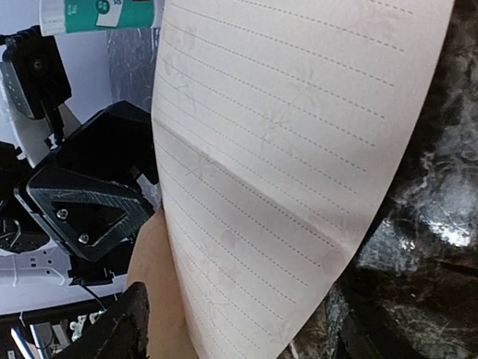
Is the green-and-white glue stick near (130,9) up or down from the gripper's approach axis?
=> up
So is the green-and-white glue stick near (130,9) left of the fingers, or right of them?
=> left
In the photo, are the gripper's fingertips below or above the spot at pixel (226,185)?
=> below
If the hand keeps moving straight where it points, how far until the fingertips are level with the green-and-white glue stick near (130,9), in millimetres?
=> about 111 millimetres
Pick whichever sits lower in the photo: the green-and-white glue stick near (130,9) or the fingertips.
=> the fingertips
